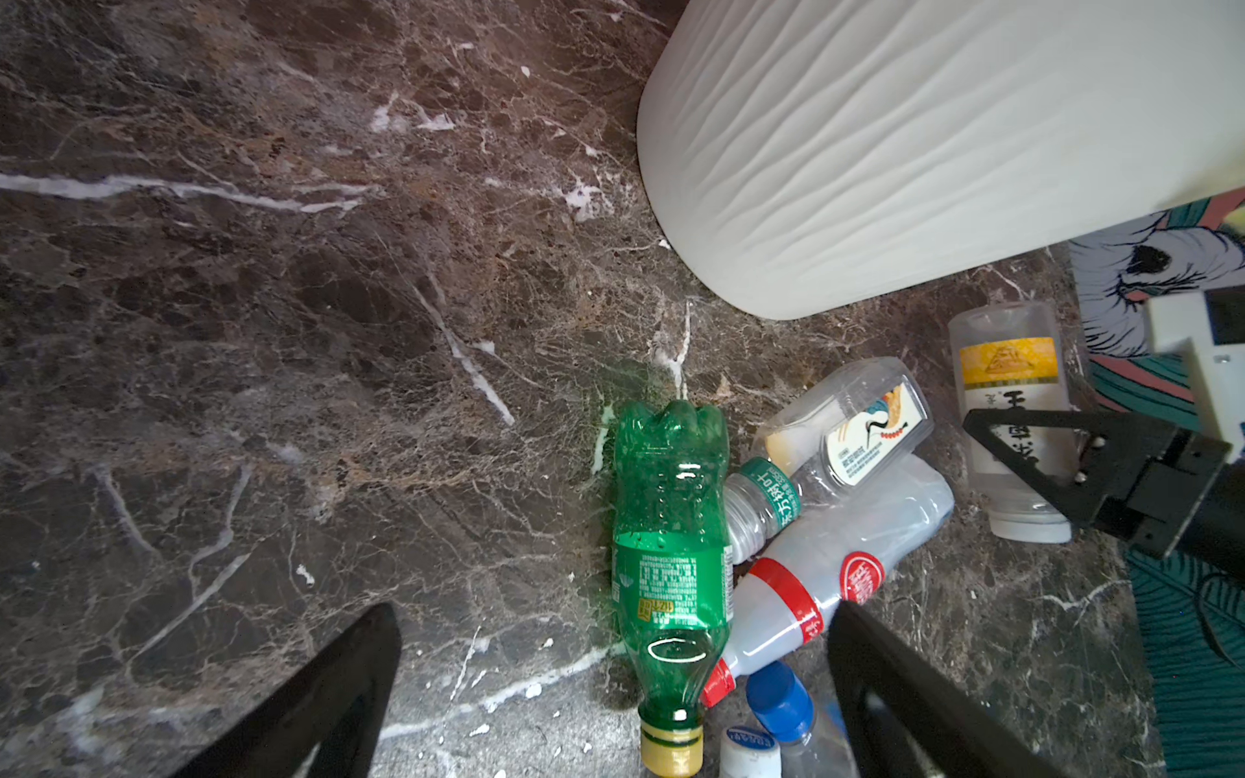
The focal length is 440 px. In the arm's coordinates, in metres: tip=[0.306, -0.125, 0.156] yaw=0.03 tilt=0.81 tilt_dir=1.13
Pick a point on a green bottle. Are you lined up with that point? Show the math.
Green bottle: at (672, 541)
Where the gripper would land, going straight down: (481, 550)
Error right in the image ≈ 0.076 m
Error up in the image ≈ 0.005 m
Image right, in the arm's axes = (cos(yaw), sin(yaw)) = (cos(0.03), sin(0.03)) = (1.000, 0.030)
Image up, in the arm's axes = (-sin(yaw), cos(yaw)) = (-0.030, 1.000)
Move = error right × image right + error up × image up = 0.076 × (1.000, 0.030) + 0.005 × (-0.030, 1.000) = (0.076, 0.007) m
Target = tip + move = (0.306, -0.125) + (0.076, 0.007) = (0.382, -0.118) m
Distance to move = √(0.076² + 0.007²) = 0.076 m
Lined up (within 0.02 m)? 0.076 ≥ 0.02, so no
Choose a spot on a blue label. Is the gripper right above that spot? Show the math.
Blue label: at (746, 736)
Where the gripper would land, going straight down: (481, 550)
Error right in the image ≈ 0.136 m
Error up in the image ≈ -0.091 m
Image right, in the arm's axes = (cos(yaw), sin(yaw)) = (cos(0.03), sin(0.03)) = (1.000, 0.030)
Image up, in the arm's axes = (-sin(yaw), cos(yaw)) = (-0.030, 1.000)
Move = error right × image right + error up × image up = 0.136 × (1.000, 0.030) + (-0.091) × (-0.030, 1.000) = (0.139, -0.087) m
Target = tip + move = (0.306, -0.125) + (0.139, -0.087) = (0.445, -0.212) m
Distance to move = √(0.139² + (-0.087)²) = 0.164 m
Lined up (within 0.02 m)? 0.164 ≥ 0.02, so no
